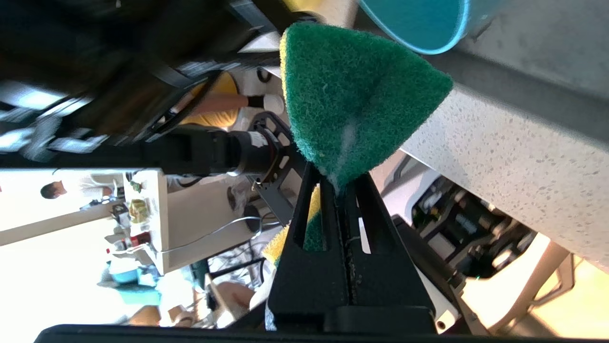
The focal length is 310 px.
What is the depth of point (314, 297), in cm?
6.7
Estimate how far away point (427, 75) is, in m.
0.10
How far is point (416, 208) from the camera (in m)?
1.15
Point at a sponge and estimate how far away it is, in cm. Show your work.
Position in the image: (364, 91)
Edges: (287, 28), (402, 143)
Apparent size = √((402 - 287)² + (143 - 28)²) = 163 px
Actual size ≈ 5.1 cm
Distance from the camera = focal length × actual size / apparent size = 310 × 5.1 / 163 = 9.7 cm
